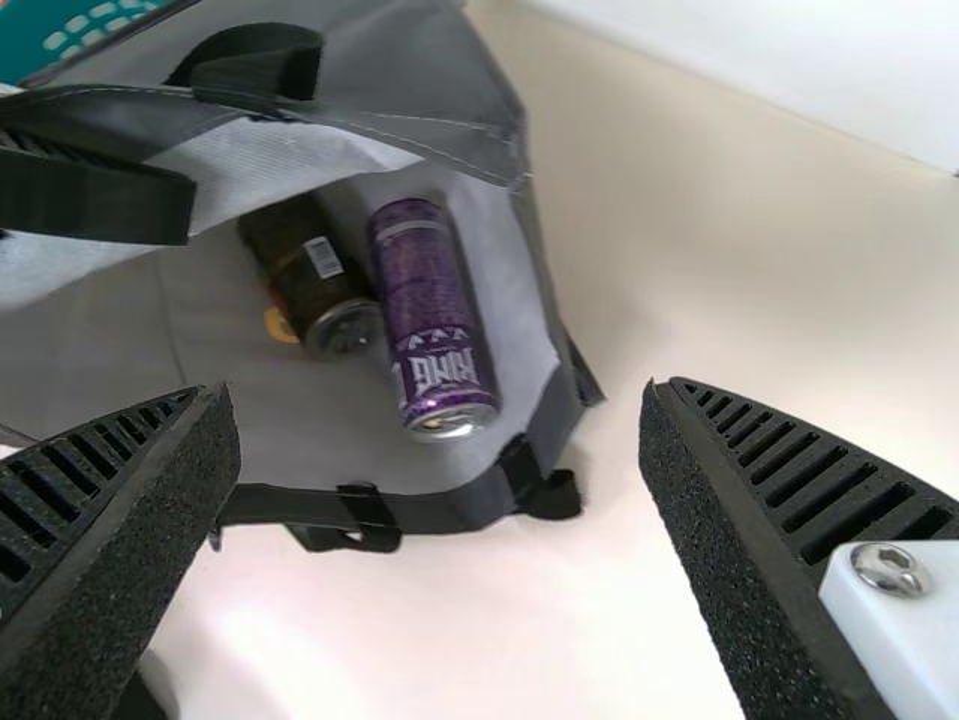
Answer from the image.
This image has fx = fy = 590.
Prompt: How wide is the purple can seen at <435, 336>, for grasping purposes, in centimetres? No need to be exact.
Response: 6 centimetres

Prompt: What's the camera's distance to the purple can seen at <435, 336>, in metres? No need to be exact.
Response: 0.37 metres

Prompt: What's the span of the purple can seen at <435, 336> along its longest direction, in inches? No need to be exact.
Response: 7 inches

